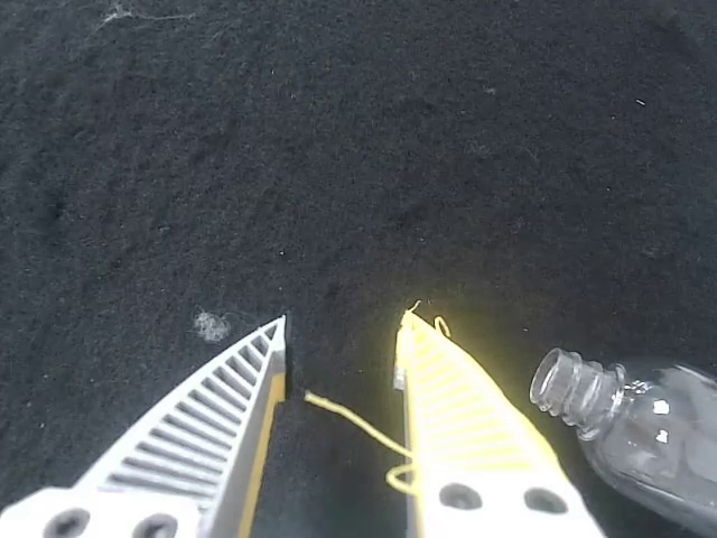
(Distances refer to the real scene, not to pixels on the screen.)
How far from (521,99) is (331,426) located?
0.502 feet

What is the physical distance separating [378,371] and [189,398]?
0.251ft

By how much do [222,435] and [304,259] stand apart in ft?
0.305

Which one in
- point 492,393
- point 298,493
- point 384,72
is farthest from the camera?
point 384,72

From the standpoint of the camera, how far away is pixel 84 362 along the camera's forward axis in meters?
0.163

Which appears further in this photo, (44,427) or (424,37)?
(424,37)

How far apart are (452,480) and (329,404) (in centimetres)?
8.6

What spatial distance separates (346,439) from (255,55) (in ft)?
0.521

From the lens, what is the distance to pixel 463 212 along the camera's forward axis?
191mm

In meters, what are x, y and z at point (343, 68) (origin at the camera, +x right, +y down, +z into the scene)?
(-0.001, -0.082, 0.216)

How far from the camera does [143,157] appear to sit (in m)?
0.194

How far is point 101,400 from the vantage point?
159 mm

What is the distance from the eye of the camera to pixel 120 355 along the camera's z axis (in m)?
0.165

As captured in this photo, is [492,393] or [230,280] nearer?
[492,393]

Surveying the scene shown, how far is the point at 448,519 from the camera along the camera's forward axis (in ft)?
0.238

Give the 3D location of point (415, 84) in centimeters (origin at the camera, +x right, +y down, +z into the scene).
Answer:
(3.0, -7.5, 21.5)

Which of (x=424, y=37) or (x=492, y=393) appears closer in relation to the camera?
(x=492, y=393)

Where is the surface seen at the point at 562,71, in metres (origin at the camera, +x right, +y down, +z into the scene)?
(0.094, -0.082, 0.221)

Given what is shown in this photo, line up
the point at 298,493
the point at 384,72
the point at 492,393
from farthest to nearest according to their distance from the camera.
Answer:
the point at 384,72, the point at 298,493, the point at 492,393

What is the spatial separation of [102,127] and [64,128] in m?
0.014

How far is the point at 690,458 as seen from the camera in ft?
0.424

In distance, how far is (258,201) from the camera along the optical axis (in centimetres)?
18.9

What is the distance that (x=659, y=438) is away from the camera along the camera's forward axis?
0.438ft
